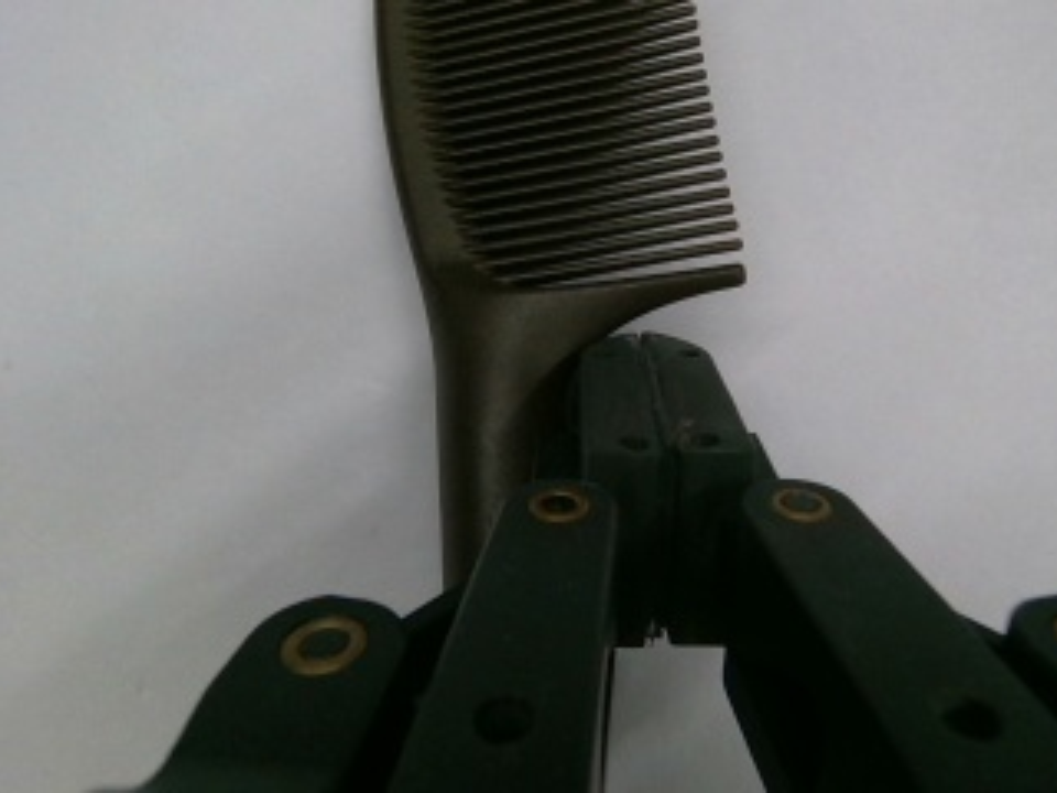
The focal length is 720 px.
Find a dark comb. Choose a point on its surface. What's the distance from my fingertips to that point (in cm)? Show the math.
Where the fingertips would meet: at (655, 409), depth ≈ 11.2 cm
Dark comb: at (546, 94), depth ≈ 10.7 cm
Ahead = object depth − fingertip depth = 10.7 − 11.2 = -0.5 cm
Right of the fingertips ≈ -1.7 cm
Down from the fingertips ≈ -4.7 cm
Straight-line distance = √(ahead² + right² + down²) = √((-0.5)² + (-1.7)² + (-4.7)²) = 5.0 cm
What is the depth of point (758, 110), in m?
0.125
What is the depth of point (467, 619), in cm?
5.6
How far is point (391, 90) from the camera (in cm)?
11.6
